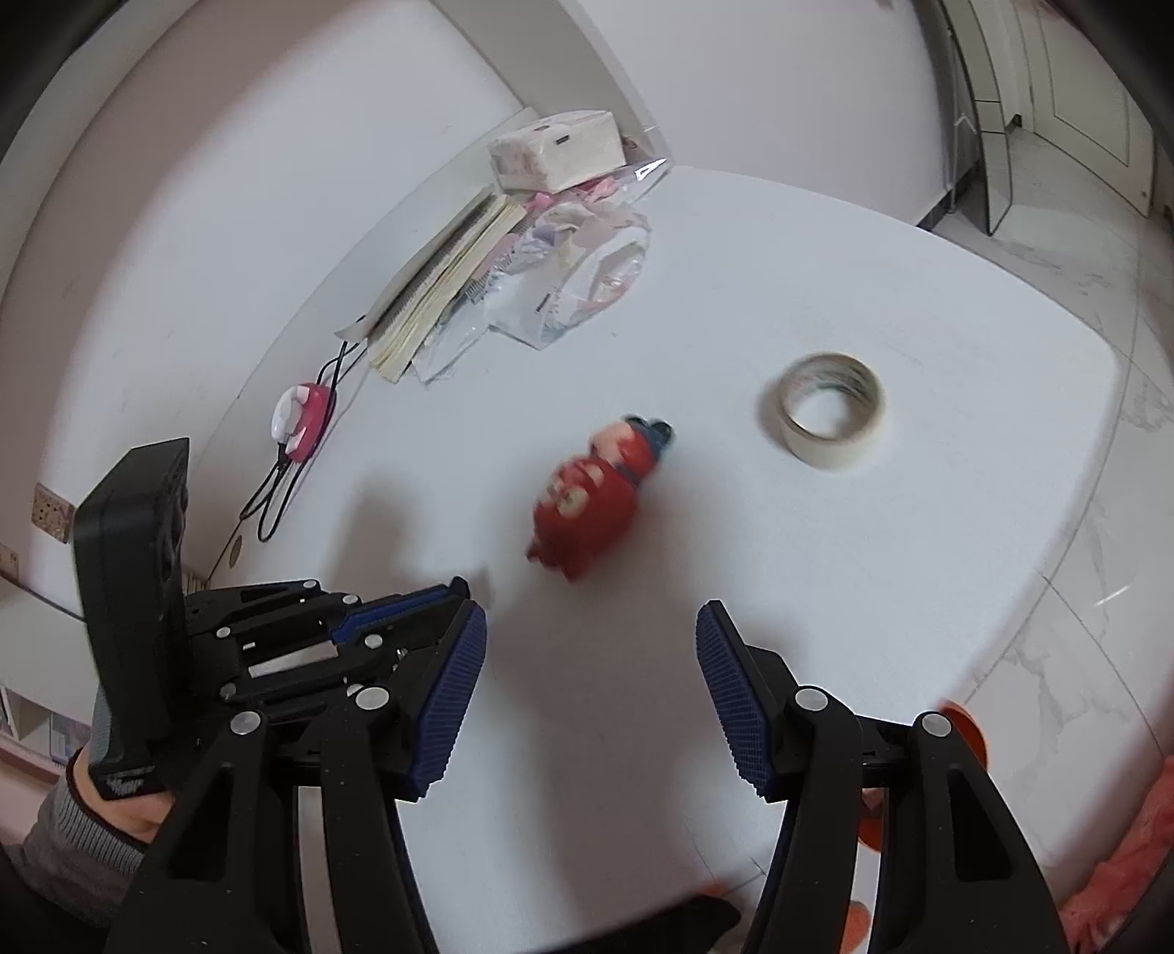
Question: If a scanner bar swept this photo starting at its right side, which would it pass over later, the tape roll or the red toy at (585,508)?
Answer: The red toy

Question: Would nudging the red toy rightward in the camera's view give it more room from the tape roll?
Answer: No

